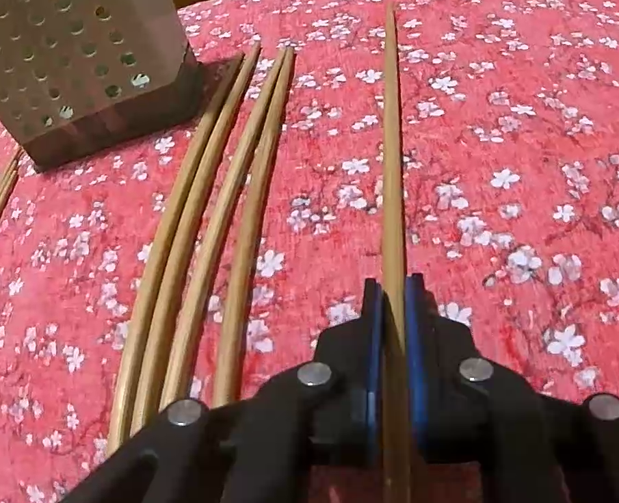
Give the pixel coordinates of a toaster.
Can't see any toaster

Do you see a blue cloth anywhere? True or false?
False

Point to a single chopstick.
<391, 152>

